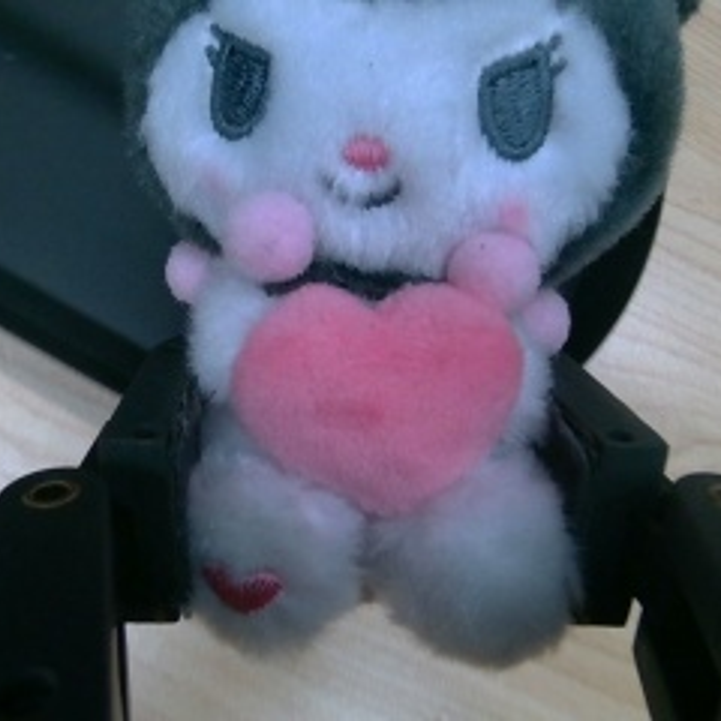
- true distance the pink heart at (377, 386) to the small plush doll at (404, 148): 2.2 centimetres
- the small plush doll camera range: 6.0 centimetres
- the pink heart at (377, 386) grasp width: 2.5 centimetres
